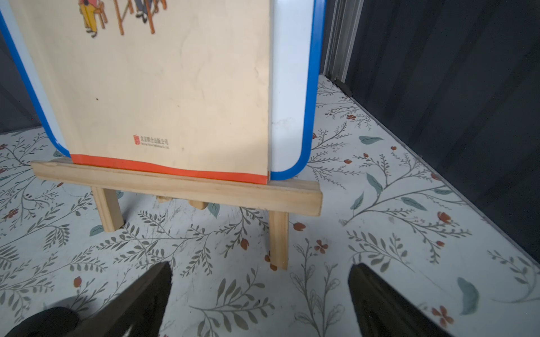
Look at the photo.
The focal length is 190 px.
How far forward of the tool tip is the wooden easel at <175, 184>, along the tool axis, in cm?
5.3 cm
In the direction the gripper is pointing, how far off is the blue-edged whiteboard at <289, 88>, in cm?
5.7 cm
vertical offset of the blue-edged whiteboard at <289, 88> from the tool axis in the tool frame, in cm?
7.6 cm up
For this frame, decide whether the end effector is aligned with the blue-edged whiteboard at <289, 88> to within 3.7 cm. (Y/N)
N
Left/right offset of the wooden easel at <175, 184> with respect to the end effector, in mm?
63 mm left
